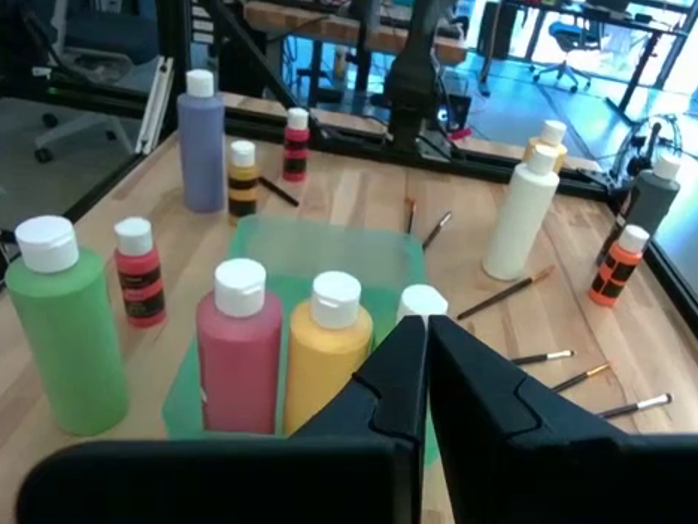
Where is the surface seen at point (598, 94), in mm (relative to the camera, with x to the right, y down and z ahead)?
(2439, -1631, 4505)

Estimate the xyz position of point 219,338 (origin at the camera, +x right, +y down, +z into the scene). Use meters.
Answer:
(-0.070, 0.042, 0.274)

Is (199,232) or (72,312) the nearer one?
(72,312)

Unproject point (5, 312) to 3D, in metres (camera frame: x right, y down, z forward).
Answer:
(-0.300, 0.044, 0.448)

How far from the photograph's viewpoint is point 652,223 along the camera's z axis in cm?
56.1

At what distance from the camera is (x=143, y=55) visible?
2046 mm

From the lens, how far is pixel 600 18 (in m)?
3.81

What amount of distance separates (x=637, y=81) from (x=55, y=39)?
4798mm

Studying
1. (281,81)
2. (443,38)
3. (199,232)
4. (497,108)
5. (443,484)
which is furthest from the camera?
(497,108)

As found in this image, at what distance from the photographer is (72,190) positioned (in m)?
2.11

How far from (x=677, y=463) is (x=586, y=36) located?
5.08 meters

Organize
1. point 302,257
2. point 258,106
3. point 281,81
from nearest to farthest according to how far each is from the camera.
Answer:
point 302,257, point 281,81, point 258,106

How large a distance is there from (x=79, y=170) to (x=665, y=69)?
15.449 ft

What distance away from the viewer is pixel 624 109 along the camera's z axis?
4.20 meters

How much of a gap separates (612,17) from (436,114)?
407.0cm

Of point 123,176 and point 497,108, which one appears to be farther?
point 497,108

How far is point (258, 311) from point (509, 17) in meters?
4.69

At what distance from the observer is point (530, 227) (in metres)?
0.53

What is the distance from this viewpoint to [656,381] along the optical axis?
472 mm

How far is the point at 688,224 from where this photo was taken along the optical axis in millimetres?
2691

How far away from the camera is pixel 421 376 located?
0.247 ft

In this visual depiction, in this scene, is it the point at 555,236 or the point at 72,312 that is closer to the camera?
the point at 72,312

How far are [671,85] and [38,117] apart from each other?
498.5 cm
